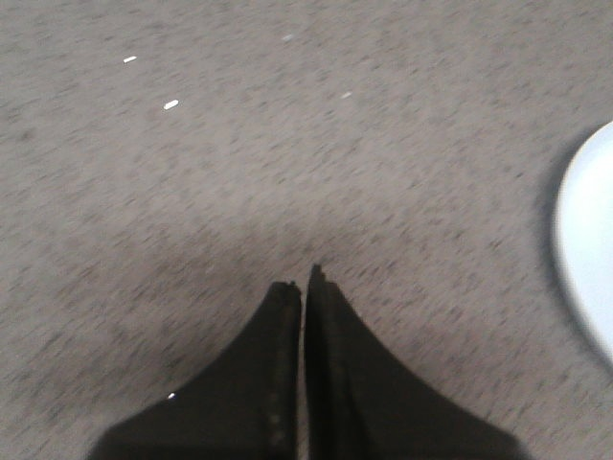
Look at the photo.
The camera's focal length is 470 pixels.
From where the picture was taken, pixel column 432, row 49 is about 29.7 centimetres away.
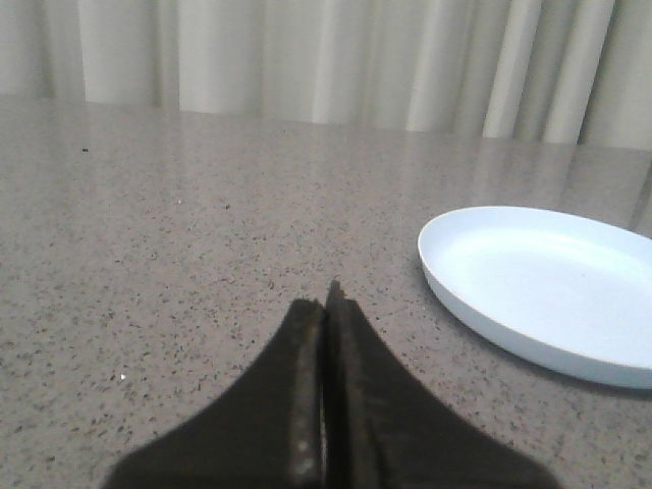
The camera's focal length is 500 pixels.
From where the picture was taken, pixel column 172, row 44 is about 66.5 centimetres away.
